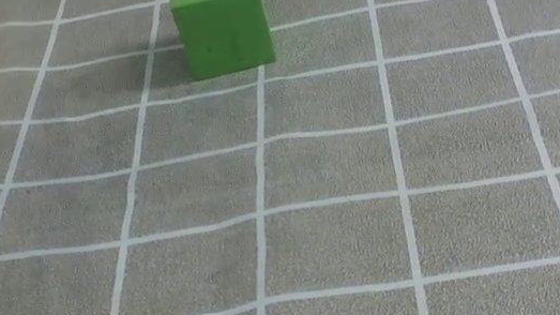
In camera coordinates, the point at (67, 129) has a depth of 40 cm.
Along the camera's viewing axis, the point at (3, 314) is 32 cm out.
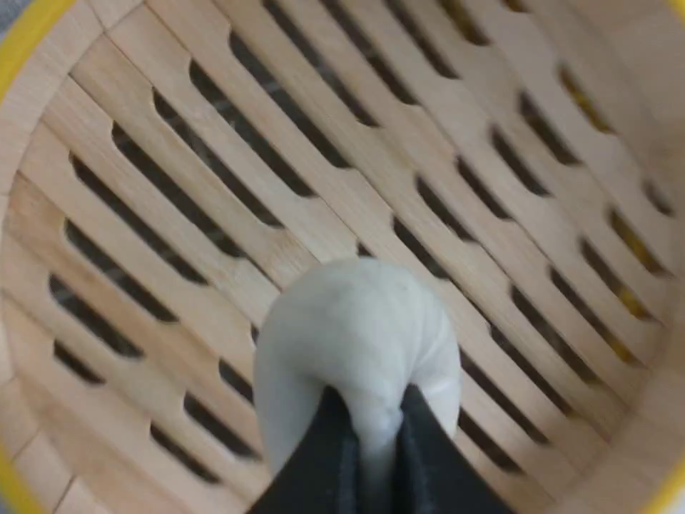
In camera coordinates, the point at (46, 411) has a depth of 19 cm.
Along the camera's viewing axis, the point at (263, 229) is 20 cm out.
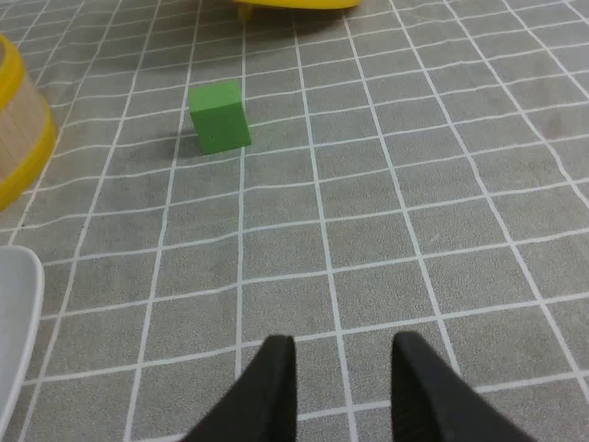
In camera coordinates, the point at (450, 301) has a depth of 27 cm.
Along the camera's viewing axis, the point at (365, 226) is 32 cm out.
